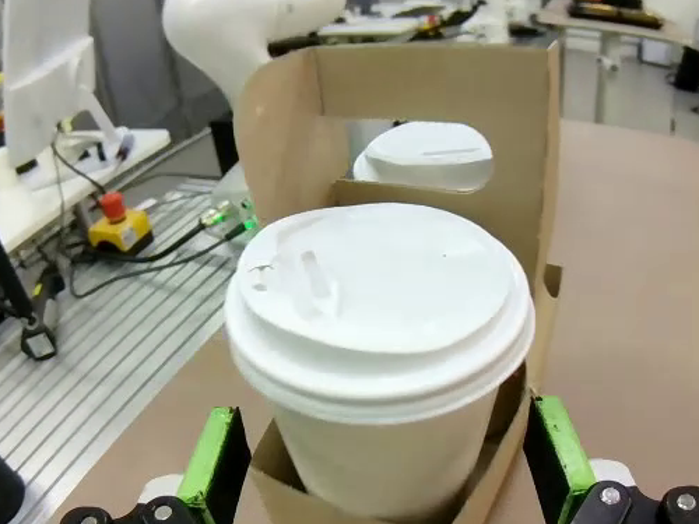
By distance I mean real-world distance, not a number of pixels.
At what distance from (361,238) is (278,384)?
52mm

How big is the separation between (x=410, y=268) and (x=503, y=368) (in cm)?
3.7

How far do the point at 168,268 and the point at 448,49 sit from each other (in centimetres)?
67.6

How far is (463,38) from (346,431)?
1.997m

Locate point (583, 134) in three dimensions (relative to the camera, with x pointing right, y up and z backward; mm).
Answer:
(333, 185, -663)

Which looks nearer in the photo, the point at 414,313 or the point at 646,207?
the point at 414,313

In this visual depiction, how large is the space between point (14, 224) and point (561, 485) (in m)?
0.893

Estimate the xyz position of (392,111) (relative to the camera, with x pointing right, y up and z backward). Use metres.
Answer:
(0.015, 0.052, -0.172)

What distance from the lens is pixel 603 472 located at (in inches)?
3.81

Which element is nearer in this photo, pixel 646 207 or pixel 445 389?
pixel 445 389

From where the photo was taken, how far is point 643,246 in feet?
1.398

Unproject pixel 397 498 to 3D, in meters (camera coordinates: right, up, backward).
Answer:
(0.015, -0.076, -0.152)

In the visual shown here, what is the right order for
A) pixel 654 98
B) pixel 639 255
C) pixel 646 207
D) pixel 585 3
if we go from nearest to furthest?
pixel 639 255
pixel 646 207
pixel 585 3
pixel 654 98

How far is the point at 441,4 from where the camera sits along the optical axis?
2.678m

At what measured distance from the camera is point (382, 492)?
0.149m

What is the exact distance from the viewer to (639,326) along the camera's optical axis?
1.121 feet

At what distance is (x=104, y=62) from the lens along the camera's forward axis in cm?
317.8

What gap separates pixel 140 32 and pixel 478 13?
2.717 m

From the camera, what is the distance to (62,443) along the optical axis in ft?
1.585

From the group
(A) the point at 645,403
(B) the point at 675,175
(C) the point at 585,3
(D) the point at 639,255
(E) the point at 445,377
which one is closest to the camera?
(E) the point at 445,377

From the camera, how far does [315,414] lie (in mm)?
120

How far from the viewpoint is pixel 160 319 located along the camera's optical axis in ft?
2.130

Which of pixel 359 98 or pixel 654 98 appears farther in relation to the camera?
pixel 654 98
